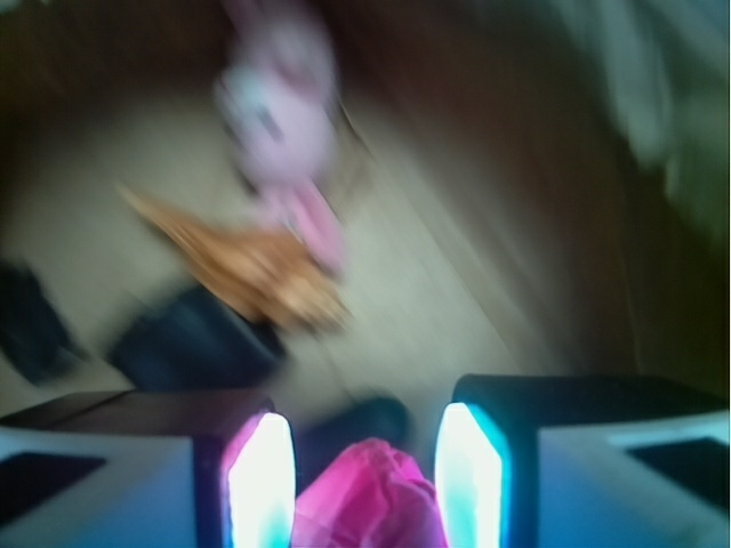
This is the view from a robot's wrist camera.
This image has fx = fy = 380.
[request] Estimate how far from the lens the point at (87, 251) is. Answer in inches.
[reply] About 5.8 in.
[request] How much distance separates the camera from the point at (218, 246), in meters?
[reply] That's 0.125 m.
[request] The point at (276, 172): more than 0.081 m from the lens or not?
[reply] yes
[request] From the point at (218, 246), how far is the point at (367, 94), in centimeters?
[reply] Best guess: 9.8 cm.
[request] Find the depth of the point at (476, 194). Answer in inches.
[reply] 6.2 in, roughly.
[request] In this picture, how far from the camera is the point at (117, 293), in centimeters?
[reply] The camera is 14.5 cm from the point at (117, 293).
